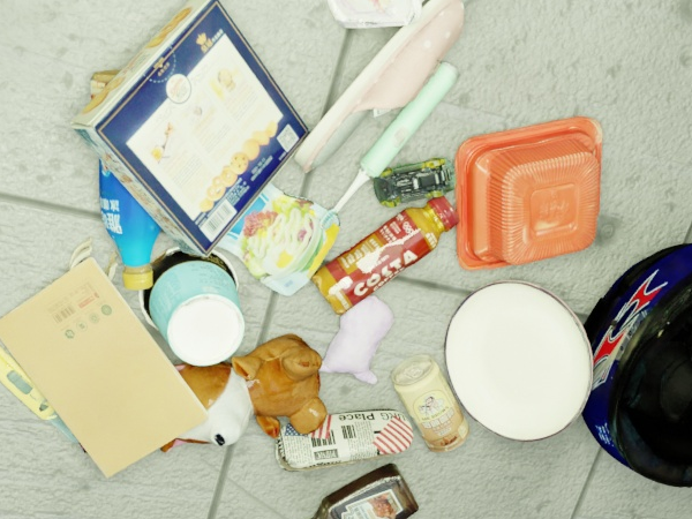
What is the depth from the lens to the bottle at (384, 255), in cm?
118.8
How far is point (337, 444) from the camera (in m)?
1.215
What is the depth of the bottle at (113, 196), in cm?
106.5
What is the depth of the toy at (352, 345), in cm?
123.2
